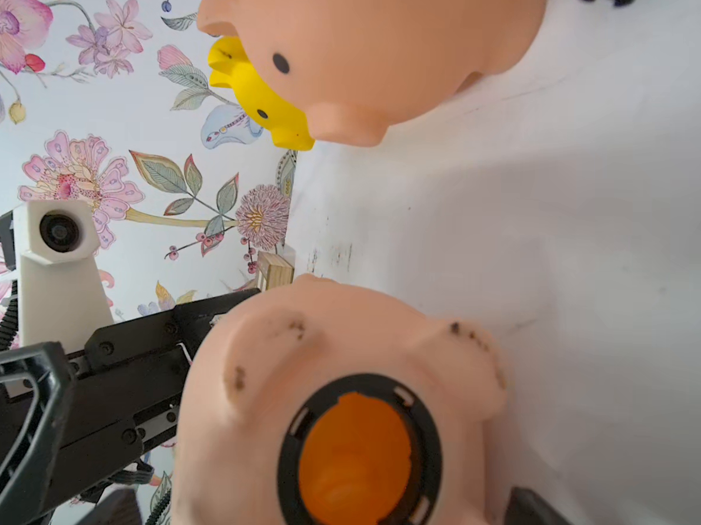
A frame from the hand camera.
Ignoring sideways offset, the pink piggy bank at (369, 32) is ahead of the fingertips along the gripper's axis by 6.9 cm.
Laterally, the pink piggy bank at (369, 32) lies away from the gripper tips by 1.3 cm right.
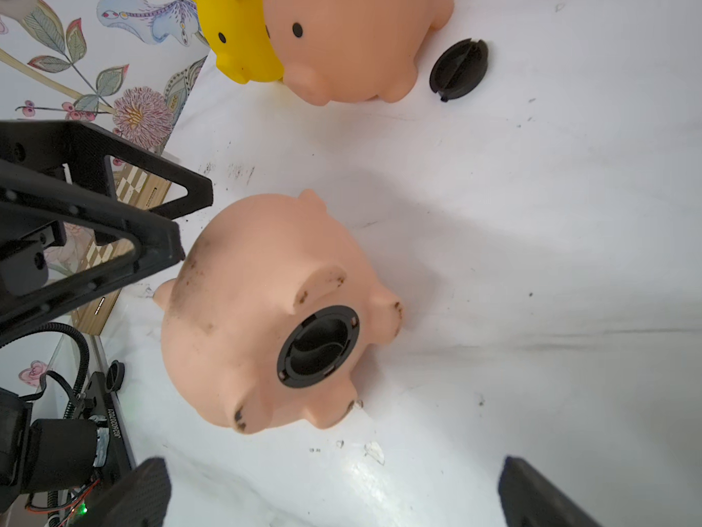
Ignoring sideways offset, the peach-pink piggy bank at (347, 38) is ahead of the fingertips along the gripper's axis by 15.6 cm.
Laterally, the peach-pink piggy bank at (347, 38) lies away from the gripper tips by 0.7 cm right.
